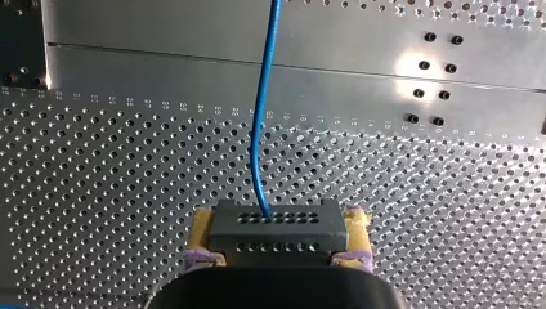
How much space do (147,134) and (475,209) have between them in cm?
41.7

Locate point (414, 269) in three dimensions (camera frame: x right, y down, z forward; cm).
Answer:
(18.6, 13.9, 51.8)

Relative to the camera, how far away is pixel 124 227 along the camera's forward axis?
492mm

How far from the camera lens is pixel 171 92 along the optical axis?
1.455ft

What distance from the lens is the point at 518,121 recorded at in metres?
0.460

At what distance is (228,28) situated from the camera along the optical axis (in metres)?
0.424

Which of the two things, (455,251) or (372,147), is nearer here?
(372,147)

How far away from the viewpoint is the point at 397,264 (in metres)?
0.515

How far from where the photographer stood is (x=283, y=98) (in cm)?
44.8

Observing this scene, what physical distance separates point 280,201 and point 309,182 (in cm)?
4.5

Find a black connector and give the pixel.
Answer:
(277, 237)

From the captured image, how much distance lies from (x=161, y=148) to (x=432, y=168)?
329mm

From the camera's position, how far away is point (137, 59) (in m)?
0.432

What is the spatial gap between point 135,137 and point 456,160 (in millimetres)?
387

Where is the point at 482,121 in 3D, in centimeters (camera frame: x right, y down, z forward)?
(24.5, -5.2, 46.0)

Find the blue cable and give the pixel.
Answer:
(256,130)

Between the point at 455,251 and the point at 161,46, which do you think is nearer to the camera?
the point at 161,46

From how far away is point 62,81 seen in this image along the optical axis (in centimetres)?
43.8
